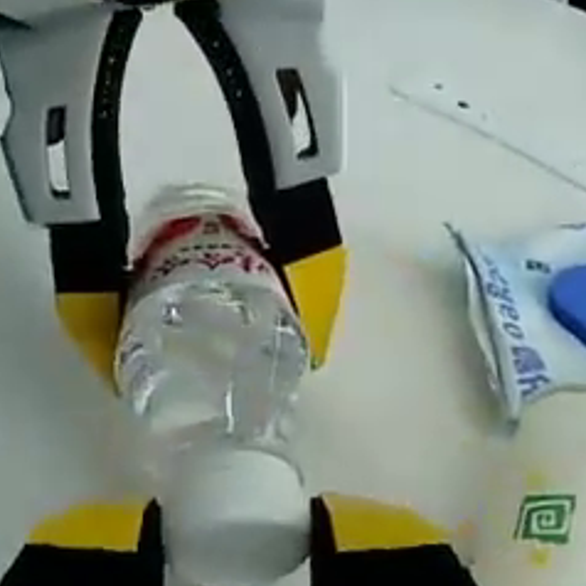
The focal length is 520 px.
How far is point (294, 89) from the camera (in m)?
0.140
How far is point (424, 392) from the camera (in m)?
0.208
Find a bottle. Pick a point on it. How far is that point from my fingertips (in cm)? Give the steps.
Where the fingertips would meet: at (268, 482), depth ≈ 12.8 cm
Bottle: at (212, 350), depth ≈ 12.8 cm
Forward = object depth − fingertip depth = 12.8 − 12.8 = 0.0 cm
Right of the fingertips ≈ -1.4 cm
Down from the fingertips ≈ -3.5 cm
Total distance = √(forward² + right² + down²) = √(0.0² + (-1.4)² + (-3.5)²) = 3.8 cm
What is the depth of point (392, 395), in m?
0.208
